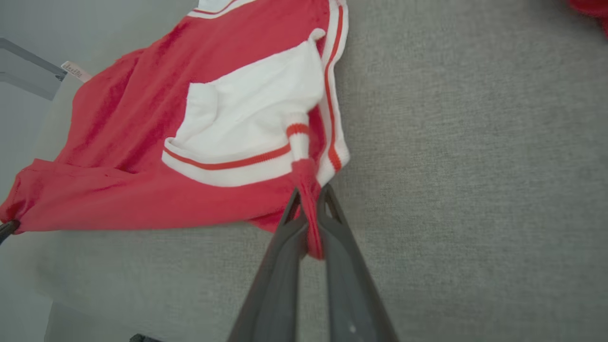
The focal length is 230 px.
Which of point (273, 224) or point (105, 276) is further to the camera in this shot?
point (105, 276)

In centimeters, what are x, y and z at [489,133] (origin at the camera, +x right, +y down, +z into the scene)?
(10.1, -2.0, 12.4)

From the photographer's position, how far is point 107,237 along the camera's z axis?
0.800 feet

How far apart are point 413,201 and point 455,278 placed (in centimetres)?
4.3

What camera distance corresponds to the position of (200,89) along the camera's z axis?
18.9 cm

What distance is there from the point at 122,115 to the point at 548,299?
0.39m

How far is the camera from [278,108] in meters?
0.15

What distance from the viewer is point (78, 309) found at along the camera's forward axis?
252 mm

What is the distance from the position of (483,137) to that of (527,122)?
0.87 inches

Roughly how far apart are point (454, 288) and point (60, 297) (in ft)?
1.40

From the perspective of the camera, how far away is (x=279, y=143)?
14.0 cm

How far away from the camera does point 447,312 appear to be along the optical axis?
11.6cm

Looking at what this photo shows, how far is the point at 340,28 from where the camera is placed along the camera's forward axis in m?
0.17

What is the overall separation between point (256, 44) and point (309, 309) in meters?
0.21

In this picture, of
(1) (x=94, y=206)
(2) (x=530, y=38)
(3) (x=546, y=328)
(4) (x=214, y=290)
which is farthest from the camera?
(1) (x=94, y=206)

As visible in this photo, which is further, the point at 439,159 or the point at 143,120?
the point at 143,120

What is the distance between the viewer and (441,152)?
0.433 ft

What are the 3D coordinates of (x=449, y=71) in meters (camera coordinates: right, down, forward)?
(0.089, -0.060, 0.140)

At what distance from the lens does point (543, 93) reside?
118mm

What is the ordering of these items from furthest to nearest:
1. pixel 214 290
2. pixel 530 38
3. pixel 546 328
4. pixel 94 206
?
pixel 94 206
pixel 214 290
pixel 530 38
pixel 546 328

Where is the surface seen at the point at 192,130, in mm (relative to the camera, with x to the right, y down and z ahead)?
(-86, -30, 180)

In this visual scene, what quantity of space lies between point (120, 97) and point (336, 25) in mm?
277
